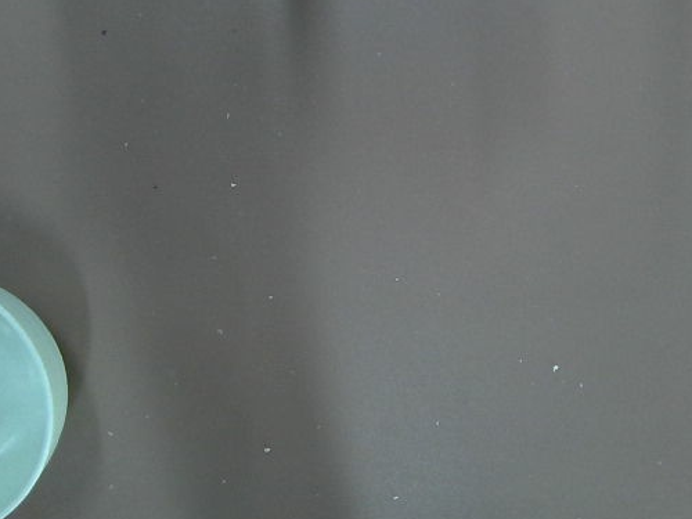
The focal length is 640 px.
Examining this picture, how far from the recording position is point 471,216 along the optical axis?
342 millimetres

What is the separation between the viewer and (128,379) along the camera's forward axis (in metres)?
0.363

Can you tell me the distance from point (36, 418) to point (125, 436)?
0.157 ft

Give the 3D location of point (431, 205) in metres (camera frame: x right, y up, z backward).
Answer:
(0.046, 0.029, -0.342)

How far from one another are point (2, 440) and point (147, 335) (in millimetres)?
99

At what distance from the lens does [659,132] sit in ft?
1.085

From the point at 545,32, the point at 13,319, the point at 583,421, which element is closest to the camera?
the point at 13,319

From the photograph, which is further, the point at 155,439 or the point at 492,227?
the point at 155,439

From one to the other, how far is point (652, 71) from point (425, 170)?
13.0 centimetres

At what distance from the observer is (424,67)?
1.095ft

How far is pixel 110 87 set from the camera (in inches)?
13.57

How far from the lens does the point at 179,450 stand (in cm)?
36.6

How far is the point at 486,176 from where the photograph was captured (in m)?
0.339

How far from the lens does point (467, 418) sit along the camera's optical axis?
35.5 centimetres

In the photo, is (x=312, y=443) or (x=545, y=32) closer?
(x=545, y=32)

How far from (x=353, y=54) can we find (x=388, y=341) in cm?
15.5

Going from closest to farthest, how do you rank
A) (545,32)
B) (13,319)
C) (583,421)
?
(13,319) < (545,32) < (583,421)

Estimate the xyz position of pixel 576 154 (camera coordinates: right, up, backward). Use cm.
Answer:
(12.3, 5.6, -33.5)

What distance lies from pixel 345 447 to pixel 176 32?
0.797 ft

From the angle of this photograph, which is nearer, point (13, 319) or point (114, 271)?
point (13, 319)

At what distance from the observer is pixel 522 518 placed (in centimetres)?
36.0

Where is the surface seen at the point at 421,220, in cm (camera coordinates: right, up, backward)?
(4.1, 2.1, -34.3)

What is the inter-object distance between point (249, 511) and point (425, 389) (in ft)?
0.398
